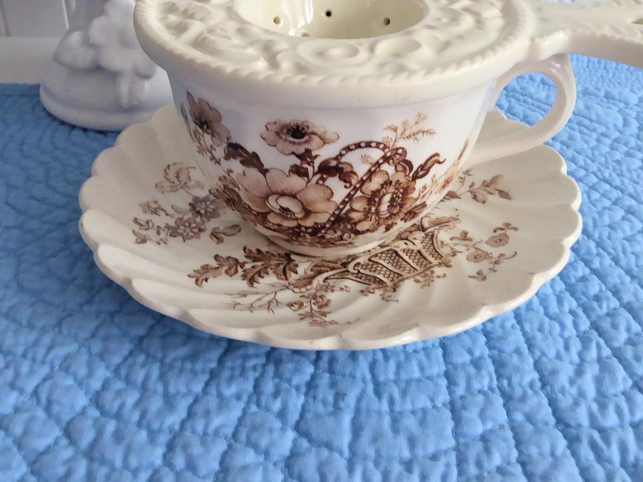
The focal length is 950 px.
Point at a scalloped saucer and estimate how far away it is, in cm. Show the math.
Position in the image: (309, 290)
Edge pixels: (86, 242), (566, 259)
Apparent size = sqrt((566 - 86)^2 + (259 - 242)^2) = 480 px
Actual size: about 13.1 cm
Depth = focal length * actual size / apparent size = 950 * 13.1 / 480 = 25.9 cm
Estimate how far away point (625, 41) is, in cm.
23.5
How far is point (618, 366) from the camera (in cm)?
23.9
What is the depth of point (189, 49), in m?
0.227
